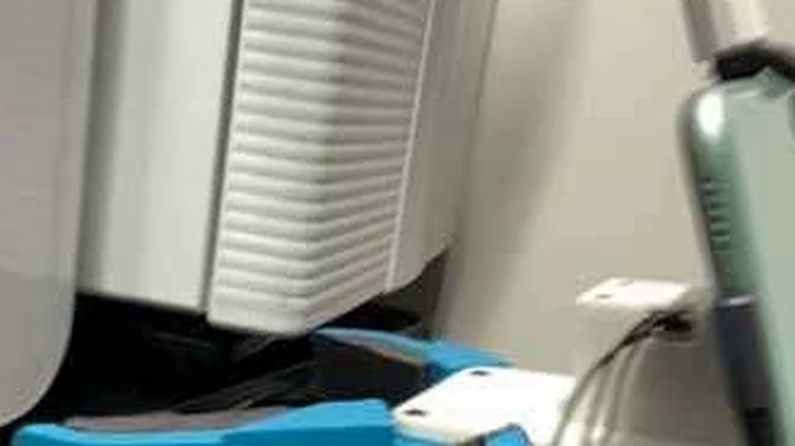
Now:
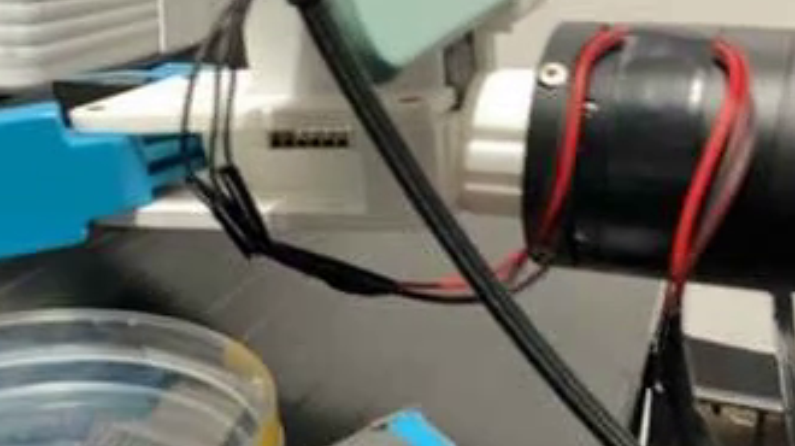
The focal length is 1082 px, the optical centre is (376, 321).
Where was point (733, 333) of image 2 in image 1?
out of view
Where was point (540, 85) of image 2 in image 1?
out of view
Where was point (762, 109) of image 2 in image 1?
out of view
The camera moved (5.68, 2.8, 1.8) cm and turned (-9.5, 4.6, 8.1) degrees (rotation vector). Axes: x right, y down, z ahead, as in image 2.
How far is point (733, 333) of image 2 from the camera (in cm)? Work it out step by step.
In image 1: out of view, so can't triangulate
Depth by eye ≈ 71.0 cm
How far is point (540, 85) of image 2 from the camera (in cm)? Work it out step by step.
In image 1: out of view, so can't triangulate
Depth by eye ≈ 22.4 cm
